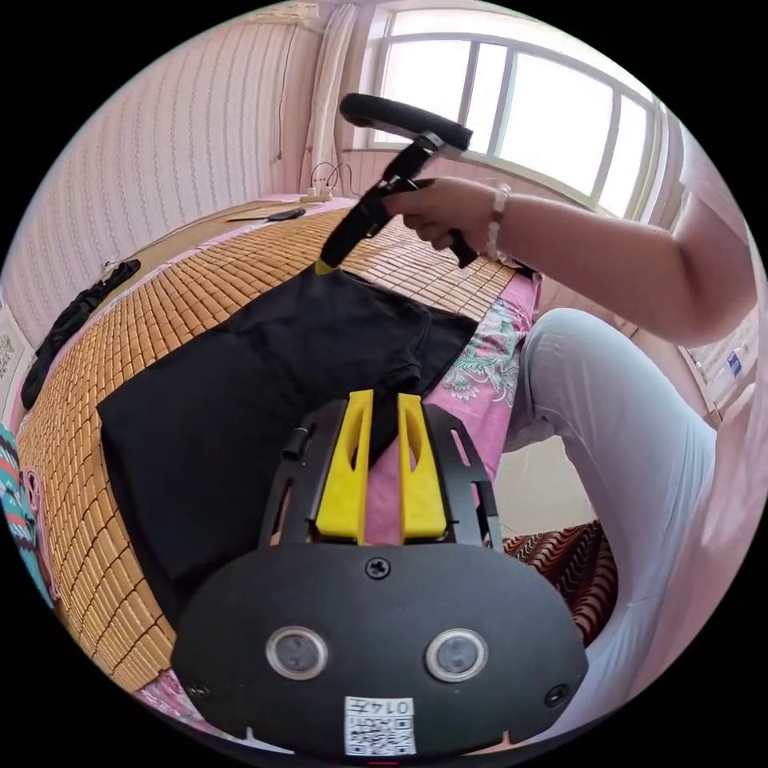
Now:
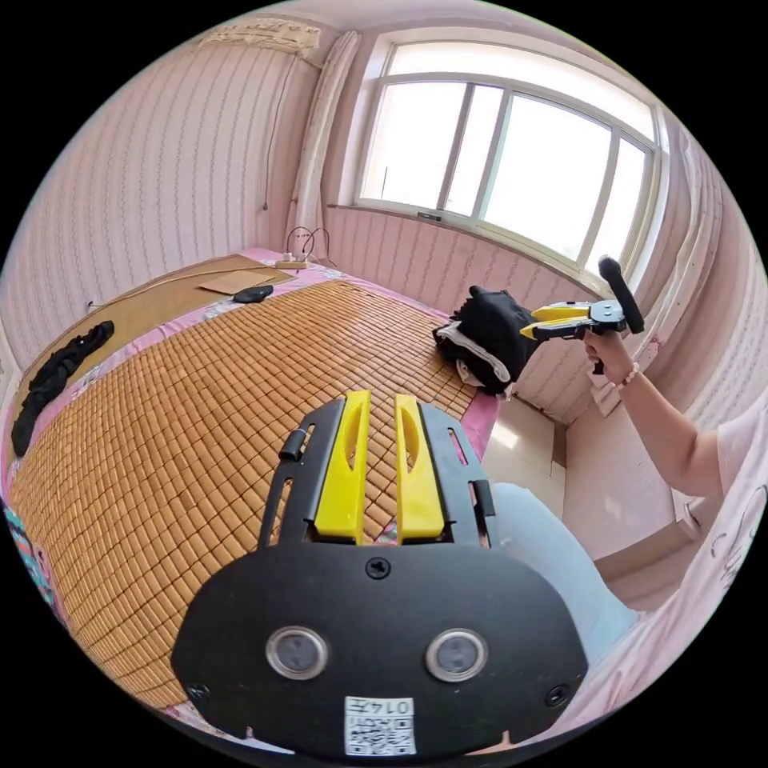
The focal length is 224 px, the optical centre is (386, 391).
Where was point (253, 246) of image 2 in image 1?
[269, 192]
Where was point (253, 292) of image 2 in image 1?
[285, 214]
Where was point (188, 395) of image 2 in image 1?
[241, 269]
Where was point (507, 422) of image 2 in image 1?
hidden
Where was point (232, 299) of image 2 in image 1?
[265, 220]
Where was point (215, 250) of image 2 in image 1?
[232, 198]
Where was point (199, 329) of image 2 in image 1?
[239, 238]
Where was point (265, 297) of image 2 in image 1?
[299, 215]
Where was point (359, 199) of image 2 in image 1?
[374, 143]
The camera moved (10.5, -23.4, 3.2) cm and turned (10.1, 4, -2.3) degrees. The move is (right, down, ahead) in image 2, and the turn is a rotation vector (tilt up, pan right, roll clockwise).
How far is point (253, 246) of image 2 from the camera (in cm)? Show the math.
In image 1: (269, 192)
Lens distortion: too large to triangulate
Estimated depth: about 147.0 cm
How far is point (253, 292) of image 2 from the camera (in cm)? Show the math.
In image 1: (285, 214)
Lens distortion: too large to triangulate
Estimated depth: about 80.2 cm
